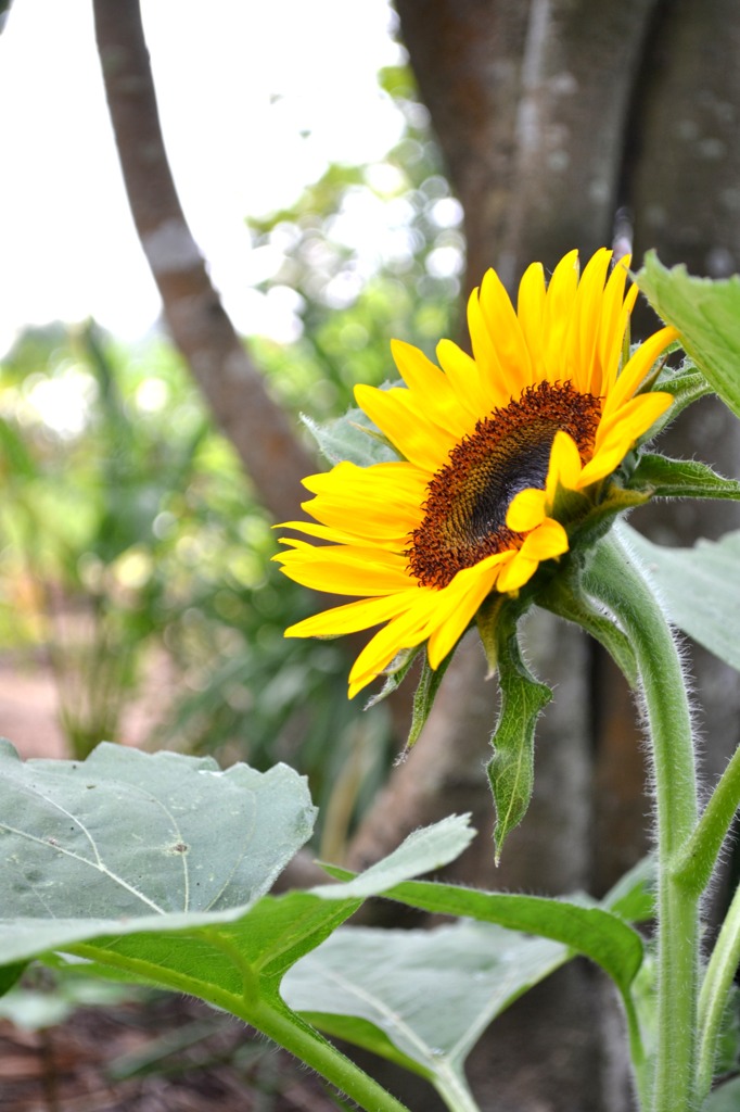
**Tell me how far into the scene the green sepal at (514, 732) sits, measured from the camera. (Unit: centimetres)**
35.9 cm or so.

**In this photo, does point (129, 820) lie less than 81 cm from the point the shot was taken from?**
yes

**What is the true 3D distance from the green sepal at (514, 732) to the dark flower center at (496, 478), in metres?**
Somewhere around 0.079 m.

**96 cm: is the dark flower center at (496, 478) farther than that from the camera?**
no

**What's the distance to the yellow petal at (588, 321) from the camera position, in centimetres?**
The camera is 37.6 cm from the yellow petal at (588, 321).

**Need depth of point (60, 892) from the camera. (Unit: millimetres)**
Depth: 375 mm.

